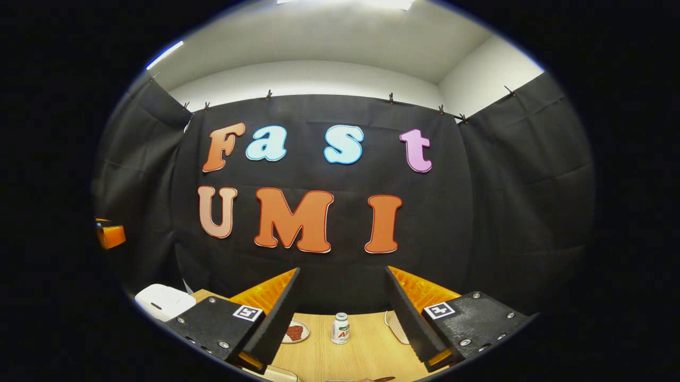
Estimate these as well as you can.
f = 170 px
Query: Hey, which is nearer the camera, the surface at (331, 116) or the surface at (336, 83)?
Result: the surface at (331, 116)
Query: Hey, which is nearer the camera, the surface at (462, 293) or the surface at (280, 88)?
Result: the surface at (462, 293)
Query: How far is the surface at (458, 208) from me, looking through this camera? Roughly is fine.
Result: 82 cm
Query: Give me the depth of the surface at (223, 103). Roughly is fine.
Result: 88 cm
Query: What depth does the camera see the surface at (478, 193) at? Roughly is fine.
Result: 80 cm
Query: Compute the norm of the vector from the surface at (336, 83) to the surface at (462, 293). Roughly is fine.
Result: 195 cm
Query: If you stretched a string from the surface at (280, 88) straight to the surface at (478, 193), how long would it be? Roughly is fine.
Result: 162 cm
